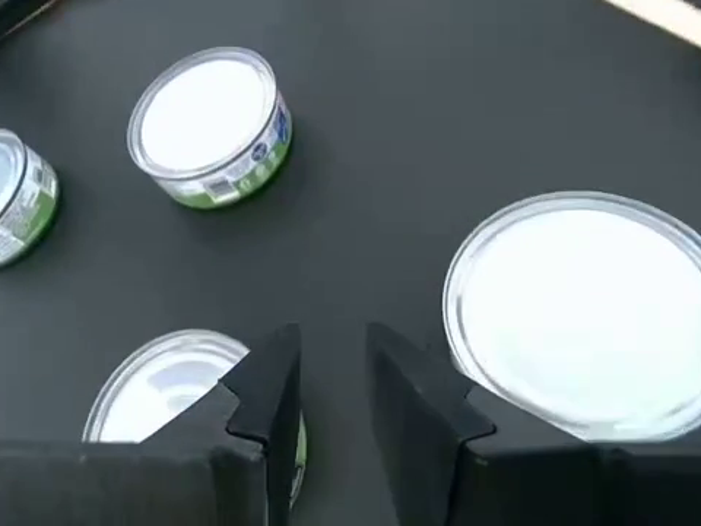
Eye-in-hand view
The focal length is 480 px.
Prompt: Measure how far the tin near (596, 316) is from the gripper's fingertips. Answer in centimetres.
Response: About 9.6 centimetres

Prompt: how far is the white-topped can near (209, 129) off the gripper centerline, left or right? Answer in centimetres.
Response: Left: 5.1 centimetres

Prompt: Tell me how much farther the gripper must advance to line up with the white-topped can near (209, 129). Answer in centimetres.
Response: About 15.2 centimetres

